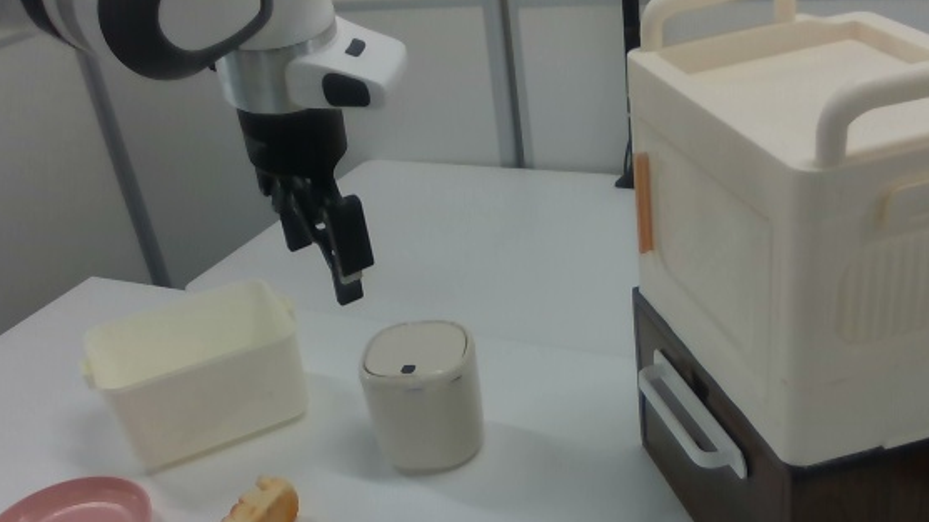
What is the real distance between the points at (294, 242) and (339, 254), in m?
0.129
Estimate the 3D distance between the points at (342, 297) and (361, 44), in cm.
20.1
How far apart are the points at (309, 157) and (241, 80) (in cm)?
7.3
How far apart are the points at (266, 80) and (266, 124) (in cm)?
4.0
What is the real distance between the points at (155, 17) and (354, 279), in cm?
26.8
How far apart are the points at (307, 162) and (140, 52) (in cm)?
16.6
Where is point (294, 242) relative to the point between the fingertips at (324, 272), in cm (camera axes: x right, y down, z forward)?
-2.9, -2.8, 1.9
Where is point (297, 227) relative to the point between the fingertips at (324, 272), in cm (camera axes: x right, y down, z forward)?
-2.5, -4.0, 1.3
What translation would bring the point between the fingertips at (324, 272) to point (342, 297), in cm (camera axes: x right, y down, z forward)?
2.1, 2.5, -3.8
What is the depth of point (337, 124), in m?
0.741
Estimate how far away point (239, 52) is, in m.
0.672
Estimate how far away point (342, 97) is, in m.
0.694
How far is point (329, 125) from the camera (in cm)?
73.2
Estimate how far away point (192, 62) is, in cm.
61.1
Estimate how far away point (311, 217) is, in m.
0.774
